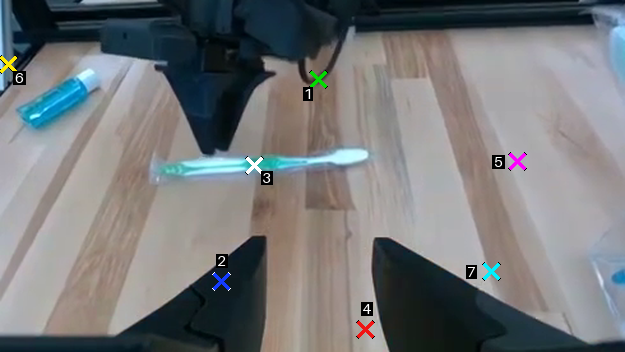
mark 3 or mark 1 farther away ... mark 1
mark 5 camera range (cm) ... 37.5
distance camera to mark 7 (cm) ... 30.1
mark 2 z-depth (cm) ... 7.6
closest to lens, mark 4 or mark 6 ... mark 4
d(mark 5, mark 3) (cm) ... 23.2
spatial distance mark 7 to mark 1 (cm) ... 26.0
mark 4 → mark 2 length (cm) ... 21.8
